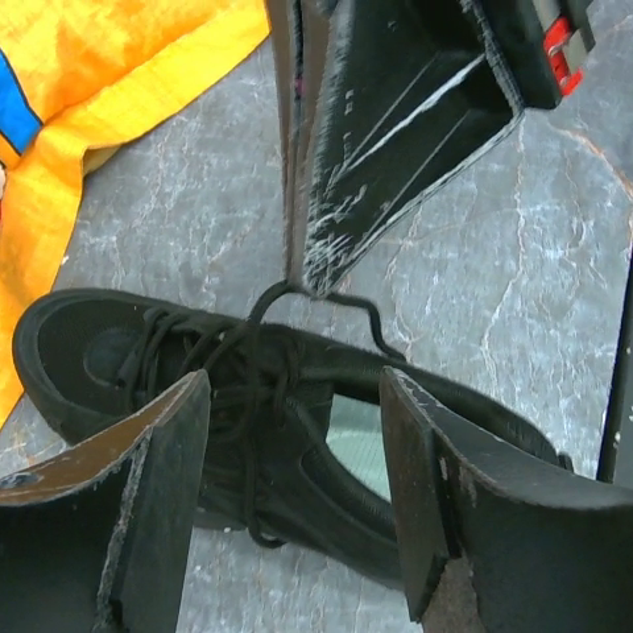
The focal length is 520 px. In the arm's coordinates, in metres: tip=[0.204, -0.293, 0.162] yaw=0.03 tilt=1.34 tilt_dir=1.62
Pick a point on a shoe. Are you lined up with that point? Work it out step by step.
Shoe: at (290, 475)
Going straight down, the gripper lands at: (305, 423)
Offset right in the image ≈ -0.007 m
Offset up in the image ≈ -0.016 m
Image right, in the arm's axes = (cos(yaw), sin(yaw)) = (cos(0.03), sin(0.03)) = (1.000, 0.030)
Image up, in the arm's axes = (-sin(yaw), cos(yaw)) = (-0.030, 1.000)
Move = offset right × image right + offset up × image up = -0.007 × (1.000, 0.030) + (-0.016) × (-0.030, 1.000) = (-0.007, -0.016) m
New position = tip + move = (0.204, -0.293) + (-0.007, -0.016) = (0.197, -0.309) m
Length of the move = √((-0.007)² + (-0.016)²) = 0.017 m
Lined up (within 0.02 m)? 0.017 < 0.02, so yes
